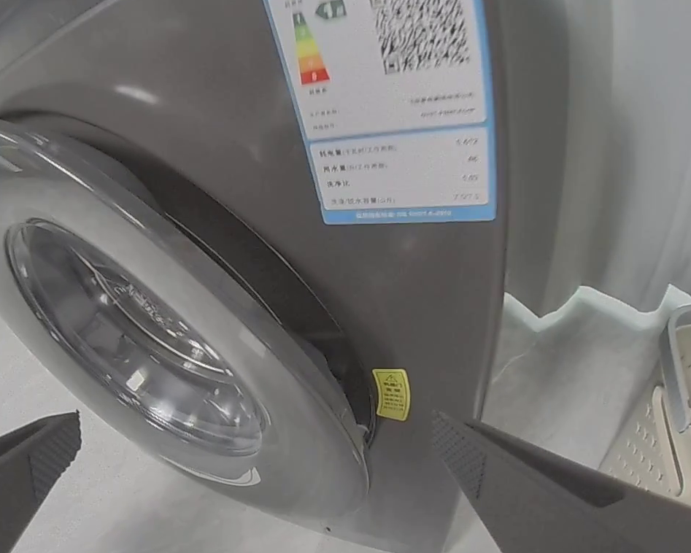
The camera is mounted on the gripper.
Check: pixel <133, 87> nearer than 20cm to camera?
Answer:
Yes.
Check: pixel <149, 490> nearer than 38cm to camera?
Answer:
No.
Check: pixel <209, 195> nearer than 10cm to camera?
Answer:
No.
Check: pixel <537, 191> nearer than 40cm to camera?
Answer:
No.
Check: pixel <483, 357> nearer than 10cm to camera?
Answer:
No.
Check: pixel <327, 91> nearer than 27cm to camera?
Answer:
Yes.
